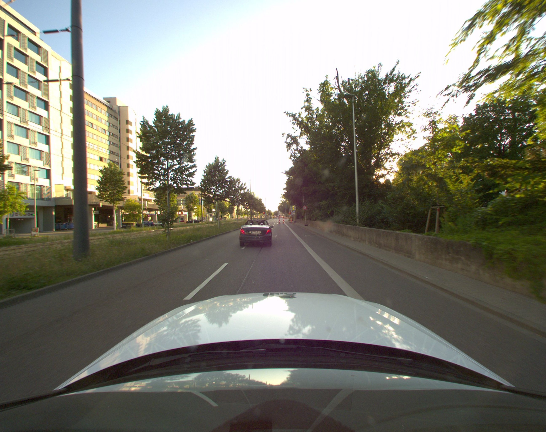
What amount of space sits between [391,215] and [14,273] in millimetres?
12826

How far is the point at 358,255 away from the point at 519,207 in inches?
186

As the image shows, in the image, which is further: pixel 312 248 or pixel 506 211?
pixel 312 248

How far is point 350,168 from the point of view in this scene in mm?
14639

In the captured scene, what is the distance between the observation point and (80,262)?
19.7 ft

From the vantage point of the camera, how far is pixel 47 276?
4596 mm

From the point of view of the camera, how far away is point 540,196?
5030 mm

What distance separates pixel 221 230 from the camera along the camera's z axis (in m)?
18.4

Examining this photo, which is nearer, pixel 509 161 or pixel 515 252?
pixel 515 252

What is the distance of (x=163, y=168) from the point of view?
10910mm

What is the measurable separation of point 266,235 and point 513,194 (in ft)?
27.4

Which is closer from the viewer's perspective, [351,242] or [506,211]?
[506,211]

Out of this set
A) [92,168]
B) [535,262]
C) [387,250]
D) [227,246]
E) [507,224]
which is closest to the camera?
[535,262]

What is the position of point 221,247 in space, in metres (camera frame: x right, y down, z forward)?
(-2.73, 1.60, 10.01)

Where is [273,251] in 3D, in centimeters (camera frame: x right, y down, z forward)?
(-13, 159, 895)

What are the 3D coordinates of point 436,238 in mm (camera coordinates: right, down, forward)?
(4305, 619, 5522)

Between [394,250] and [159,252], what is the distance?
904cm

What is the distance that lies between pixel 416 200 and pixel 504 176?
316 cm

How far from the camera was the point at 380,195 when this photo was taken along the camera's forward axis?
55.3 feet

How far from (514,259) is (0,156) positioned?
2355 cm

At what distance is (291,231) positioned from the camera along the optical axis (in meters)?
21.4

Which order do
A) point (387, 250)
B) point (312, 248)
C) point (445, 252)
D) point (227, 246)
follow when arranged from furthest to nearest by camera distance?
point (227, 246), point (312, 248), point (387, 250), point (445, 252)

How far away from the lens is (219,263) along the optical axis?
21.9ft
